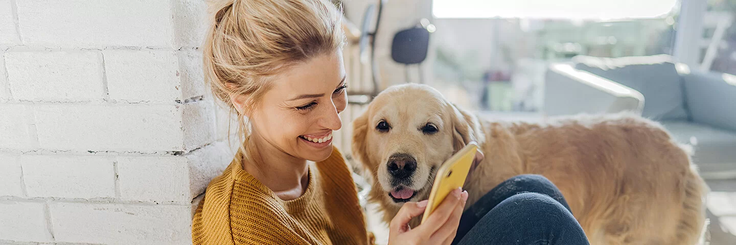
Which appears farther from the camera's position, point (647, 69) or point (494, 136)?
point (647, 69)

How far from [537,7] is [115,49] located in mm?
4258

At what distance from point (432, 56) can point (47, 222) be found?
12.4ft

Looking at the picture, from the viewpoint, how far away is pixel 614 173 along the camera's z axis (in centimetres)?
157

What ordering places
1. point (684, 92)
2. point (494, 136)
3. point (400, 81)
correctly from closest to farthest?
point (494, 136) < point (684, 92) < point (400, 81)

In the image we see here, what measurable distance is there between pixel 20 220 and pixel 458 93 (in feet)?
13.7

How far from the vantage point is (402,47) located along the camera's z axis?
2.22 m

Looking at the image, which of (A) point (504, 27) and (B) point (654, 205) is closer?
(B) point (654, 205)

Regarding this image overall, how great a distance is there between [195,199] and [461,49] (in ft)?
13.1

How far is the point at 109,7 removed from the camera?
2.77ft

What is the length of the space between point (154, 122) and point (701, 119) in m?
3.59

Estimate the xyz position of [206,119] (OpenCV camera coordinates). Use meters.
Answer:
(-0.35, -0.01, 0.98)

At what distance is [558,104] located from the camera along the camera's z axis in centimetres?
301

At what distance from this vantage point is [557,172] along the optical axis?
1.54 meters

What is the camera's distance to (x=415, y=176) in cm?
119

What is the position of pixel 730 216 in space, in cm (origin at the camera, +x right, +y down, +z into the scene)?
(194, 50, 242)

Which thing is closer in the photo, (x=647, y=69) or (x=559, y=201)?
(x=559, y=201)

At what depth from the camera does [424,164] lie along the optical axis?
3.97 ft

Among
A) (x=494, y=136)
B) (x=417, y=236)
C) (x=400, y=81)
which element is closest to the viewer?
(x=417, y=236)

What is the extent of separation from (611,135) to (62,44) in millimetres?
1612

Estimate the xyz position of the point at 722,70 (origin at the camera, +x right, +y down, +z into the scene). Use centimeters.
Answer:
(318, -47, 406)

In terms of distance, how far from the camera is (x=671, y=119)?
3.28 meters

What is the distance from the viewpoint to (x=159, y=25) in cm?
84
